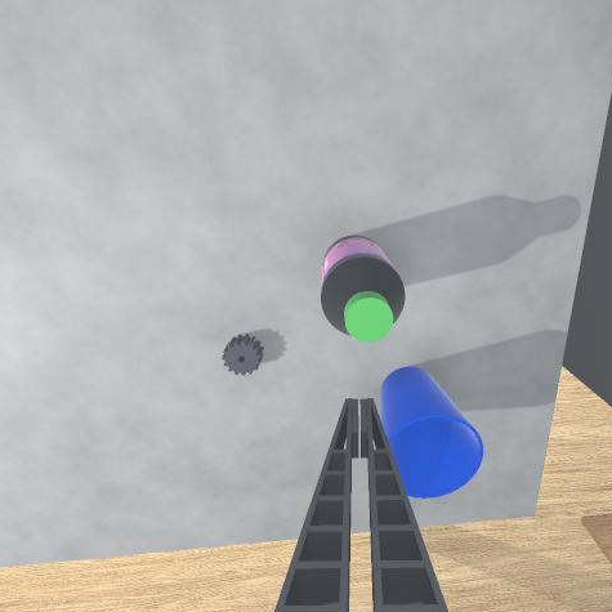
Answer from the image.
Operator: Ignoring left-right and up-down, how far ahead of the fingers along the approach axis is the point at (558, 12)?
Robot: 0.230 m
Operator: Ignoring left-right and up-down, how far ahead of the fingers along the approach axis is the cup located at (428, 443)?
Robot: 0.179 m
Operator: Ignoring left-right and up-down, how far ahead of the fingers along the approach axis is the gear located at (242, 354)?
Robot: 0.194 m
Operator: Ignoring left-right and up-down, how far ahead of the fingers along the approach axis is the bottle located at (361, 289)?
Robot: 0.102 m
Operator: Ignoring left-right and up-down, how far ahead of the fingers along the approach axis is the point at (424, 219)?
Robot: 0.225 m
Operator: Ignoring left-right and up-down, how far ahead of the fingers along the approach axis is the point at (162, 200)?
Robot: 0.208 m
